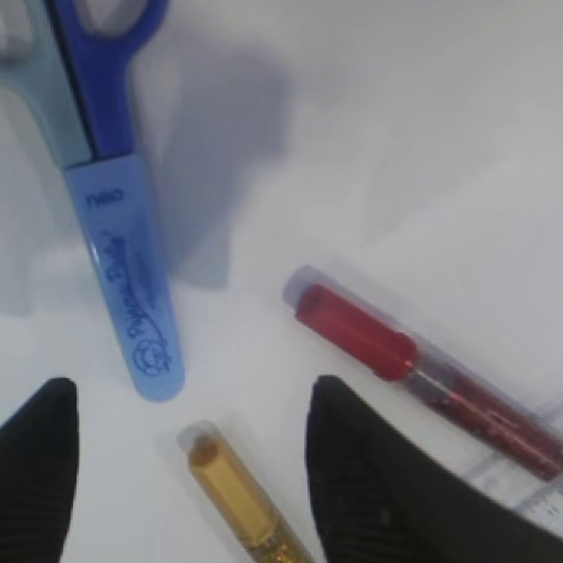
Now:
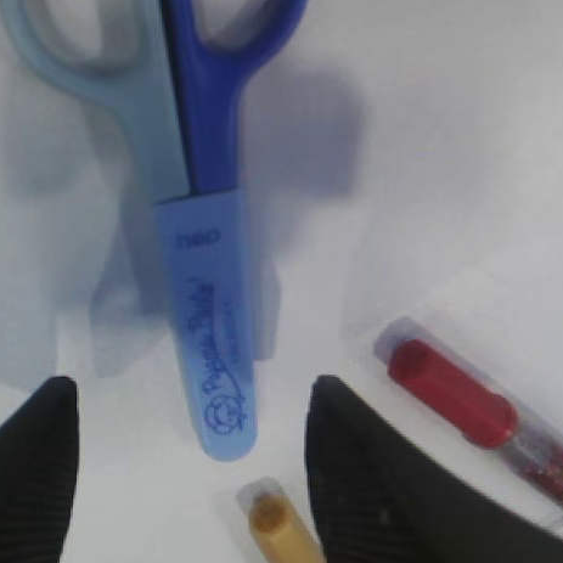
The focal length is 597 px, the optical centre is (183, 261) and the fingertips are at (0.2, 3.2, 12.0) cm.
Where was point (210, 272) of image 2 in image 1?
[120, 227]
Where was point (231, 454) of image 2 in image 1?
[162, 394]
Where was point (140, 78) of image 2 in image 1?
[39, 65]
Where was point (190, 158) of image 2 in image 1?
[88, 129]
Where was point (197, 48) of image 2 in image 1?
[82, 38]
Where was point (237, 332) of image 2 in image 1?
[151, 281]
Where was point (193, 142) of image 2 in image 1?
[89, 115]
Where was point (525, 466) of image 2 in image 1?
[431, 397]
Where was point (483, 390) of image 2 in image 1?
[388, 331]
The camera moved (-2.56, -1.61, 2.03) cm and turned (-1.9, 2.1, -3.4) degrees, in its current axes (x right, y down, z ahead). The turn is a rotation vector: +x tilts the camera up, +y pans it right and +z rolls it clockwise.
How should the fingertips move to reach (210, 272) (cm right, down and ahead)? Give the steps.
Match in image 1: (120, 227)
Lens distortion: small
Corrected for the turn = (120, 227) rotated by (1.9, -2.1, 3.4) degrees = (100, 203)
Disparity in x = 100 - 210 = -110 px
Pixels from centre = 100 - 183 = -83 px
Depth = (focal length × move right - pixels from centre × move ahead) / disparity = (597 × (-2.56) - (-83) × 2.03) / (-110) = (-1528.32 - (-168.49)) / (-110) = -1359.83 / (-110) = 12.4 cm
Right of the camera = (x - centre x) × depth / focal length = (210 - 183) × 12.4 / 597 = 0.6 cm
Down from the camera = (y - centre y) × depth / focal length = (272 - 261) × 12.4 / 597 = 0.2 cm
From the fingertips = (right, down, depth) - fingertips = (0.6, 0.2, 12.4) - (0.2, 3.2, 12.0) = (0.4, -3.0, 0.4) cm
Between the fingers? no
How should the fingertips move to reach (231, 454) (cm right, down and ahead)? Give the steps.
Match in image 1: (162, 394)
Lens distortion: small
Corrected for the turn = (162, 394) rotated by (1.9, -2.1, 3.4) degrees = (133, 372)
Disparity in x = 133 - 231 = -98 px
Pixels from centre = 133 - 183 = -50 px
Depth = (focal length × move right - pixels from centre × move ahead) / disparity = (597 × (-2.56) - (-50) × 2.03) / (-98) = (-1528.32 - (-101.5)) / (-98) = -1426.82 / (-98) = 14.6 cm
Right of the camera = (x - centre x) × depth / focal length = (231 - 183) × 14.6 / 597 = 1.2 cm
Down from the camera = (y - centre y) × depth / focal length = (454 - 261) × 14.6 / 597 = 4.7 cm
From the fingertips = (right, down, depth) - fingertips = (1.2, 4.7, 14.6) - (0.2, 3.2, 12.0) = (1.0, 1.5, 2.6) cm
Between the fingers? no
